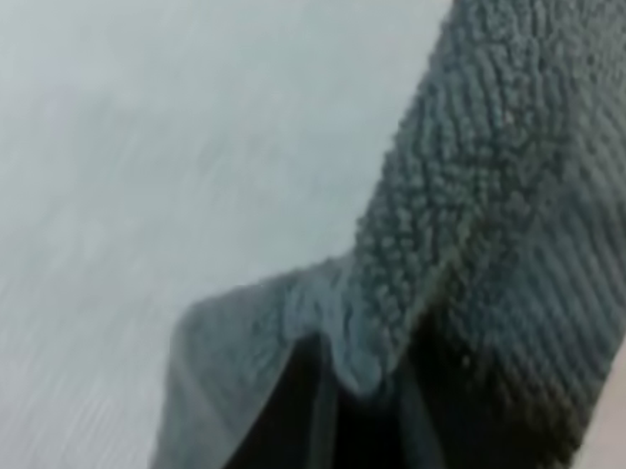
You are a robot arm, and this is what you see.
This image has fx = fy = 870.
hey which is further back, the point at (4, 425) or the towel at pixel (521, 180)
My answer is the point at (4, 425).

How far back from the lens is the point at (573, 375)?
I'd estimate 12.3 centimeters.

What distance is the point at (49, 257) from the camera at?
I'd estimate 52.1 centimeters.

